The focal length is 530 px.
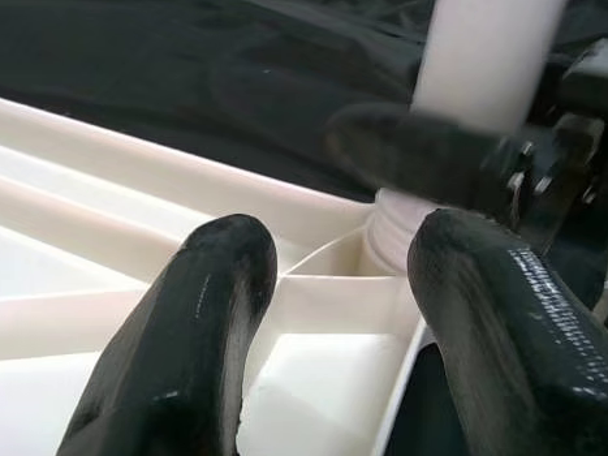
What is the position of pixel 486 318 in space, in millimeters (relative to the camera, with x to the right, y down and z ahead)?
(23, 11, 68)

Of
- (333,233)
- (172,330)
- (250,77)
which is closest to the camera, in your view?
(172,330)

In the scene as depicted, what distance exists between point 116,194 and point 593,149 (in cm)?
20.3

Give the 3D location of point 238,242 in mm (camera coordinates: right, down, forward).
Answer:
(-11, 2, 87)

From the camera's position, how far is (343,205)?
0.719 ft

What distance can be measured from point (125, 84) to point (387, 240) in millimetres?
232

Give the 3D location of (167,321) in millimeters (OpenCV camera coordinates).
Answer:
(-17, 11, 64)

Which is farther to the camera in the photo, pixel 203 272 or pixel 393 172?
pixel 393 172

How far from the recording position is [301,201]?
0.225 m

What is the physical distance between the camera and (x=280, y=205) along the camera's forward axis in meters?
0.229

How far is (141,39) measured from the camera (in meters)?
0.384

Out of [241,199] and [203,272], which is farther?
[241,199]

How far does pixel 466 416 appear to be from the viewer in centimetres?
7.7

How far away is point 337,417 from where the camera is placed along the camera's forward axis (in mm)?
175

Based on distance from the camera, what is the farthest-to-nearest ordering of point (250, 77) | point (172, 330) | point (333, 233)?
point (250, 77), point (333, 233), point (172, 330)

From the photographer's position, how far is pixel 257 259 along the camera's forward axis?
9.4cm

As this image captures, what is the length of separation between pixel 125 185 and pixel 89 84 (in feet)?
0.406

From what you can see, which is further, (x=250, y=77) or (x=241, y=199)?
(x=250, y=77)

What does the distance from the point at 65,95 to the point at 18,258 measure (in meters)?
0.149

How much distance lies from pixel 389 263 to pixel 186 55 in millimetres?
253

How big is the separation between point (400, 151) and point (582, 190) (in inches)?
2.15

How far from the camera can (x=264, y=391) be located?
183 millimetres

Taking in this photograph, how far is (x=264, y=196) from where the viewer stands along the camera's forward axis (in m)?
0.231
